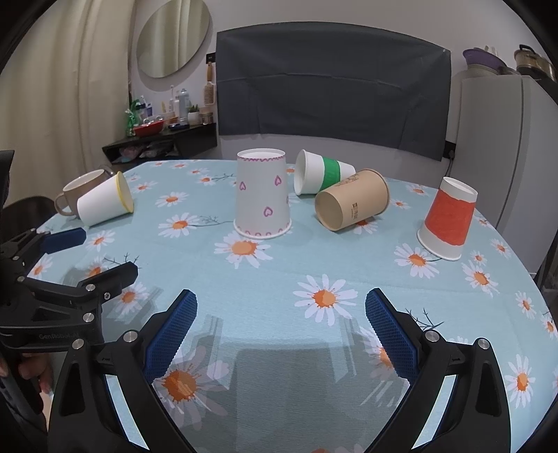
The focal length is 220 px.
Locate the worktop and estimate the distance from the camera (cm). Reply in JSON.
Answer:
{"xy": [279, 279], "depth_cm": 19.3}

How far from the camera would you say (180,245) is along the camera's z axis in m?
0.231

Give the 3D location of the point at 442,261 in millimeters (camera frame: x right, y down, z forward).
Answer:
(207, 37, 210)

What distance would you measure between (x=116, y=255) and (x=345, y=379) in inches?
10.66

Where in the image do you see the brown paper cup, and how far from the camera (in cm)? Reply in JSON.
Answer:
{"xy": [352, 204], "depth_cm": 23.7}

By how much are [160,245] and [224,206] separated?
119mm

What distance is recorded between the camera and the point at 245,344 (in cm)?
13.6

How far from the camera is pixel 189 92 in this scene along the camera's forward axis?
932 mm

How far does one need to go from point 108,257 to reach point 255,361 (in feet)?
0.710

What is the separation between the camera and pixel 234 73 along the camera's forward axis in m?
0.845

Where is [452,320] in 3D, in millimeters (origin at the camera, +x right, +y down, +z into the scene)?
(163, 83, 138)

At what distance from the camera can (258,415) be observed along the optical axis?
0.303ft

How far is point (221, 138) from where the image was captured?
3.471 feet

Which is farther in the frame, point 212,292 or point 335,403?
point 212,292

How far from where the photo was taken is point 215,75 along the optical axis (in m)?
0.872

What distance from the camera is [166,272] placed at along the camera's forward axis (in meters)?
0.193

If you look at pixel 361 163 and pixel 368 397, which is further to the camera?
pixel 361 163

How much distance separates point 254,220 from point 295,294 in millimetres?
99

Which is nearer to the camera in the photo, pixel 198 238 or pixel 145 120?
pixel 198 238
